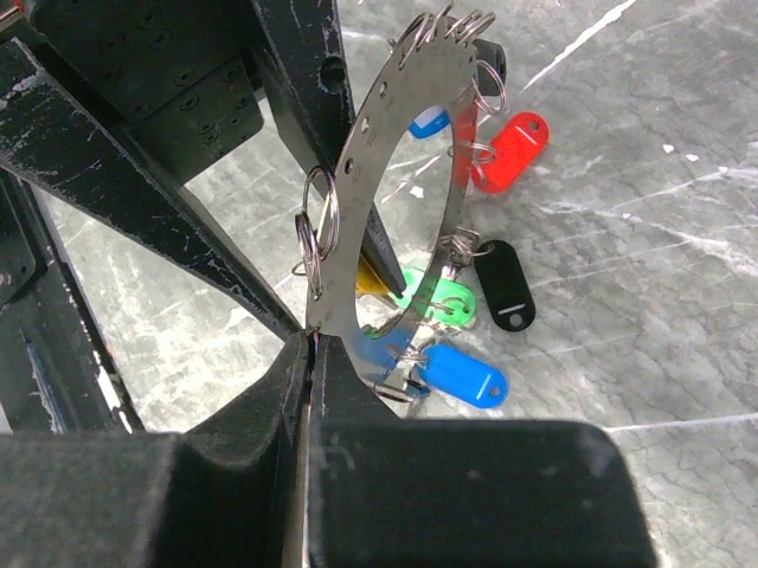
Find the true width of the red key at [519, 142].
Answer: 2 cm
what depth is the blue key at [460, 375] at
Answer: 26 cm
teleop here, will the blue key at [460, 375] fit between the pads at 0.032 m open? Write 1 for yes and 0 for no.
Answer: 1
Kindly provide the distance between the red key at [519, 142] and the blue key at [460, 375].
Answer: 12 cm
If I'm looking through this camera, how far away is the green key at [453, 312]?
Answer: 27 cm
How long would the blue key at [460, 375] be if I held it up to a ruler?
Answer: 4 cm
